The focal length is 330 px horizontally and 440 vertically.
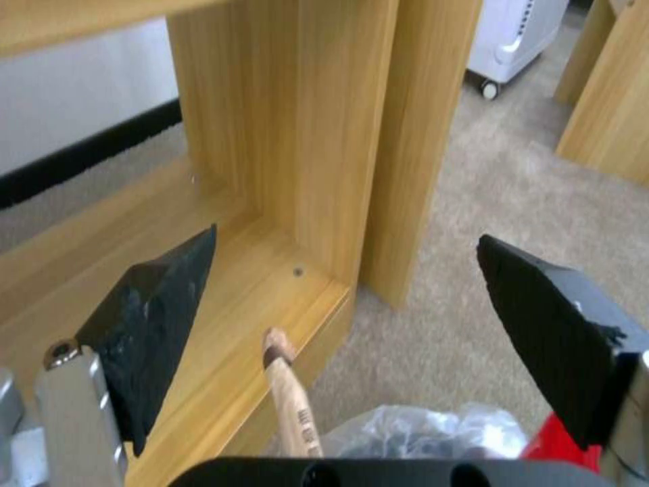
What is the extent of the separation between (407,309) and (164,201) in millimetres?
448

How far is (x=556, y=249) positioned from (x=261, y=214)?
0.666m

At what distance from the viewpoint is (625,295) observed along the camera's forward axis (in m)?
0.662

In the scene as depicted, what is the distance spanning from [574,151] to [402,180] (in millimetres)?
721

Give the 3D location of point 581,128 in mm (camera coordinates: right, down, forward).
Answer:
(672, -230, 845)

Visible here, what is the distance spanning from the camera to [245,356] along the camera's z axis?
0.389m

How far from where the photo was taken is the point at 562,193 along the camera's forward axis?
876 mm

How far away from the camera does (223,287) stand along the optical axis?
0.444 metres

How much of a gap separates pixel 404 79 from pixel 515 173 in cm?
69.6

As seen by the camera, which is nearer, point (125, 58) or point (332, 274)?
point (332, 274)

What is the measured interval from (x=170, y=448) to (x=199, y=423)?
0.031 m

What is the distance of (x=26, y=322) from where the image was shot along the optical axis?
0.395m

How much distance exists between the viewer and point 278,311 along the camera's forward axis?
0.427 m

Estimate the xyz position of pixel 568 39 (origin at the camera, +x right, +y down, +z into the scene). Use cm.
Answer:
(124.4, -78.4, 164.4)

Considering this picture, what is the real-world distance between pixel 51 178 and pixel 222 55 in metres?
0.534

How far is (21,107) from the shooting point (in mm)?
634

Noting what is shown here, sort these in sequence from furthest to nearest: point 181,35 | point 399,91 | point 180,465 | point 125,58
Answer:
point 125,58 > point 181,35 > point 399,91 > point 180,465

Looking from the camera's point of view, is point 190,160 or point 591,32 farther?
point 591,32

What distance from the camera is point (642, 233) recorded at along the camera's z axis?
2.587 feet

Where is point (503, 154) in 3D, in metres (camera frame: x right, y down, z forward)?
(0.544, -0.206, 0.981)

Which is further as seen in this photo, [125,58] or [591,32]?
[591,32]

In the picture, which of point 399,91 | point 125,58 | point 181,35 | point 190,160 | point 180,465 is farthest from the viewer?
point 125,58

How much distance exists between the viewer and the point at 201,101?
534 millimetres
